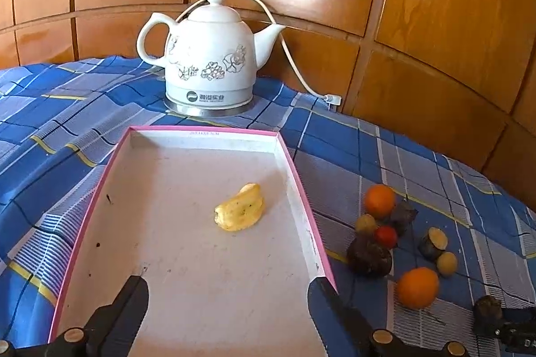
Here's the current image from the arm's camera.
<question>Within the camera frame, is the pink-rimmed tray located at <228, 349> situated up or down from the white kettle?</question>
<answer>down</answer>
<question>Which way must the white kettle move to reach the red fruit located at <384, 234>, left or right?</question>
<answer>right</answer>
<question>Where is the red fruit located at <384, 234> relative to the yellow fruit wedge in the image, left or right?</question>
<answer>right</answer>
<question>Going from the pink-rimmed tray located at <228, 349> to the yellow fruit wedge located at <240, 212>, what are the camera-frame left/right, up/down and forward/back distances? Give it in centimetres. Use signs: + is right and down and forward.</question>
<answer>(+1.0, -9.0, +6.0)</answer>
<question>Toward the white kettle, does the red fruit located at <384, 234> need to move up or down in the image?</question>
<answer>up</answer>
